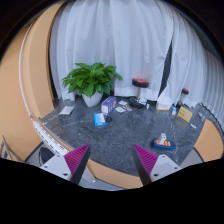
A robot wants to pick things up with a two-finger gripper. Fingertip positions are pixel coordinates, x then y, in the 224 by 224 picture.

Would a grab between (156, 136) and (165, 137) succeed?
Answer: Yes

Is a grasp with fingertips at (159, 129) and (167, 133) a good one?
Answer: No

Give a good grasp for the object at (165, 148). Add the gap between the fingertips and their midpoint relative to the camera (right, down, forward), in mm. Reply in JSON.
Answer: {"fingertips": [[157, 135], [165, 139]], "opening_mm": 64, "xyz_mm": [305, 158, 458]}

